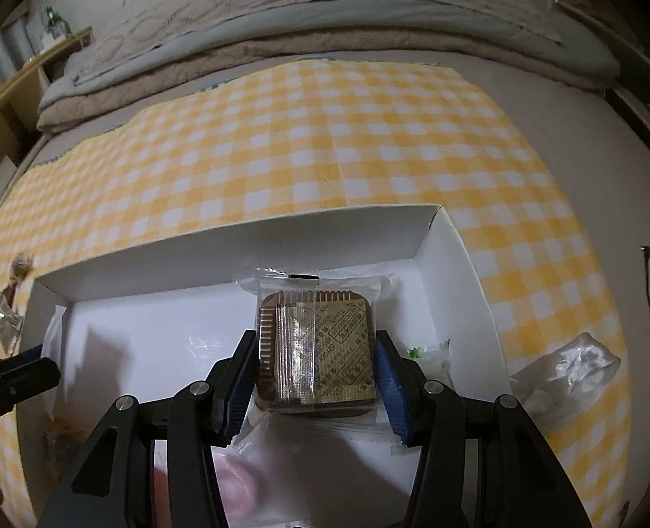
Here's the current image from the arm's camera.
Give a pixel on the white shallow box, and its distance along the optical axis in cm.
Answer:
x=243, y=240, 14.1 cm
